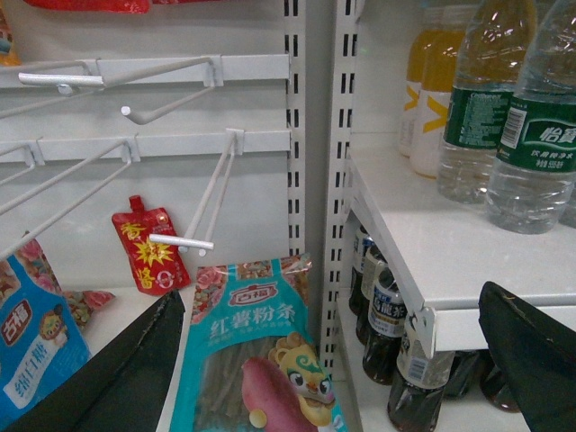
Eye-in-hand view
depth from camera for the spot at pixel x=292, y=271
About 24 in from the camera.

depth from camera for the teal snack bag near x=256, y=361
About 17 in from the camera.

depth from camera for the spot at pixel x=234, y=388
About 16 in from the camera.

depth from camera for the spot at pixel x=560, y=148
About 11 in from the camera.

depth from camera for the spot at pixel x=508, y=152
About 12 in from the camera.

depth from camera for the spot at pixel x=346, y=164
About 22 in from the camera.

